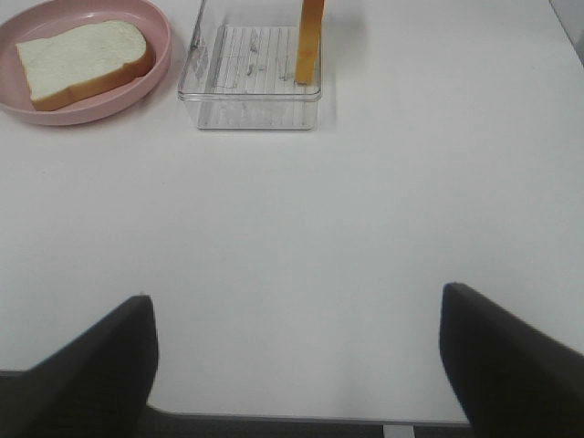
Input: Depth-wise, which is further back, the surface at x=533, y=152 or the surface at x=41, y=13?
A) the surface at x=533, y=152 B) the surface at x=41, y=13
Output: B
Input: Roughly how far is the surface at x=12, y=99 from the surface at x=381, y=230 in the actual scene?
A) 39.2 centimetres B) 67.3 centimetres C) 115.6 centimetres
Output: A
Input: So is the surface at x=35, y=297 further from the camera than 20 centimetres, would you say?
A) No B) Yes
Output: B
Input: closer to camera: the surface at x=12, y=99 or the surface at x=381, y=230?
A) the surface at x=381, y=230 B) the surface at x=12, y=99
Output: A
Input: The surface at x=533, y=152 and the surface at x=561, y=316: distance?
A) 15.7 centimetres B) 9.4 centimetres C) 26.2 centimetres
Output: A
Input: Can you tell how far the surface at x=287, y=376 is from the camera?
A) 10.1 centimetres B) 31.5 centimetres C) 5.7 centimetres D) 17.8 centimetres
Output: B
Input: Is the camera more than 50 centimetres away from the surface at x=561, y=316?
A) Yes B) No
Output: B
